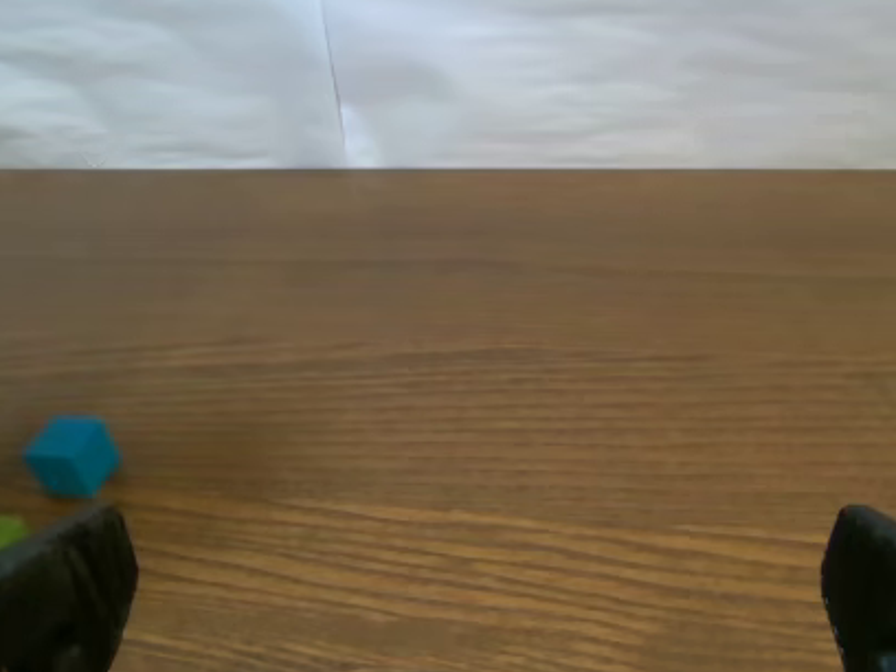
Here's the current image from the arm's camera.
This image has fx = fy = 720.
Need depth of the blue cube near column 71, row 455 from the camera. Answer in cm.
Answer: Looks like 33.1 cm.
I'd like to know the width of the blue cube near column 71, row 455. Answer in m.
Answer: I'd say 0.039 m.
